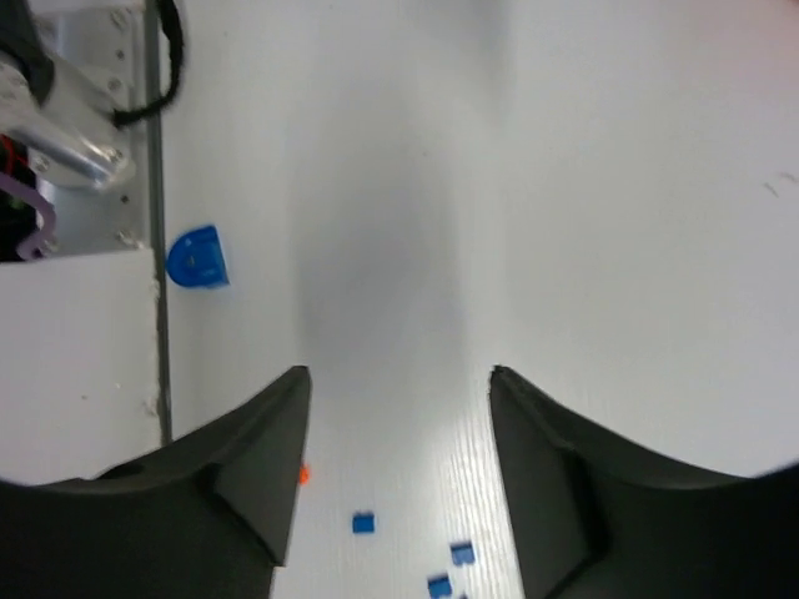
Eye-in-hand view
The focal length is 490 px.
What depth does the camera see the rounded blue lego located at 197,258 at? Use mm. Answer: 365
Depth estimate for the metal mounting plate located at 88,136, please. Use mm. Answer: 347
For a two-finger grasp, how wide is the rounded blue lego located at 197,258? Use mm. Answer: 43
